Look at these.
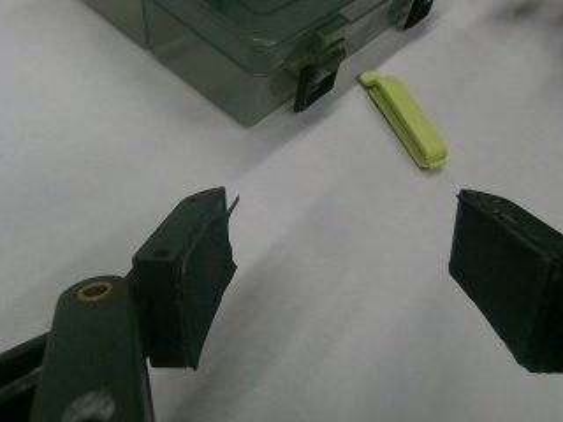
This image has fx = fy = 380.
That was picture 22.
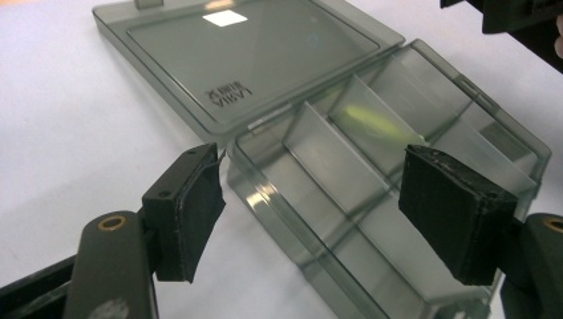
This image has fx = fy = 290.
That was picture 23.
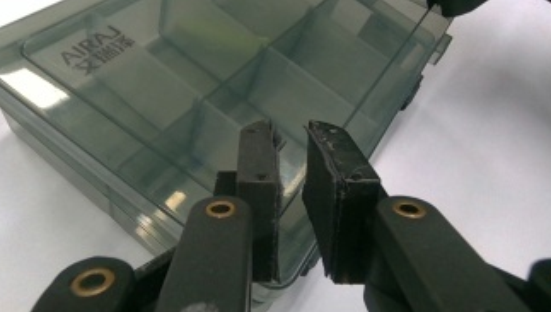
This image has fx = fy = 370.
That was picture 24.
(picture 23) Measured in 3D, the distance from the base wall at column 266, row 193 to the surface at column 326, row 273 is 4.6 centimetres.
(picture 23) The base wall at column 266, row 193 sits 12.8 centimetres from the camera.
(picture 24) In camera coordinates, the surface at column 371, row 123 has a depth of 16.9 centimetres.
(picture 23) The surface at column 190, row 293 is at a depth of 13.3 centimetres.
